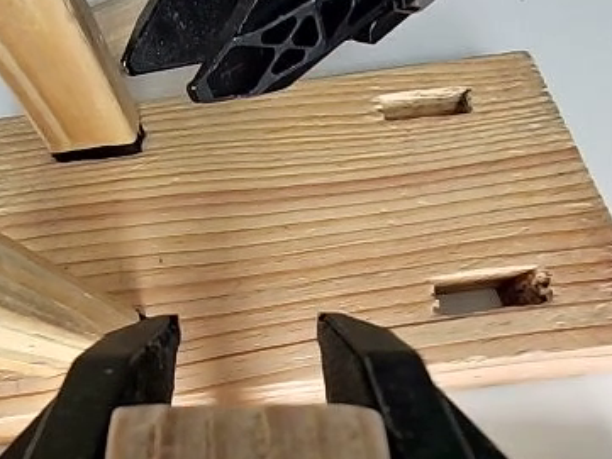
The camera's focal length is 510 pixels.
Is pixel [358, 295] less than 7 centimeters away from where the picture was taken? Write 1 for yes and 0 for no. 0
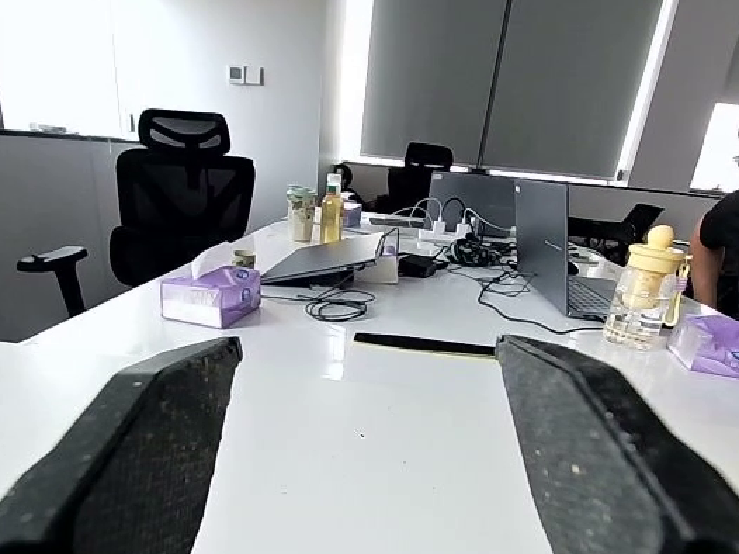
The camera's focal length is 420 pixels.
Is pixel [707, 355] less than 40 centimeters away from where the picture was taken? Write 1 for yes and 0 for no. 0
